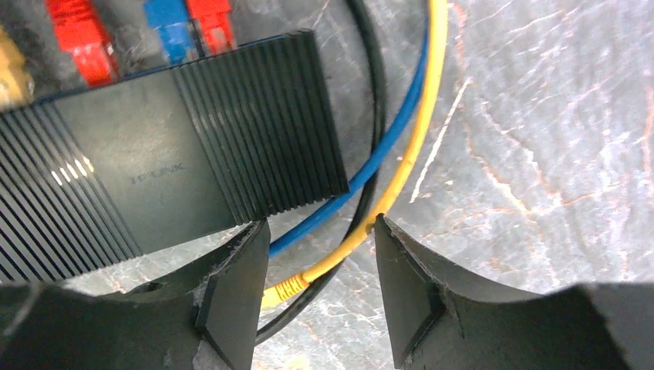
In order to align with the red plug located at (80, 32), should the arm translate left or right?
Left
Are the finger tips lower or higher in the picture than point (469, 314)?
Higher
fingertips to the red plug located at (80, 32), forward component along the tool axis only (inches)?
1.0 inches
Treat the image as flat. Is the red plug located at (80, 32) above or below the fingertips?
Above
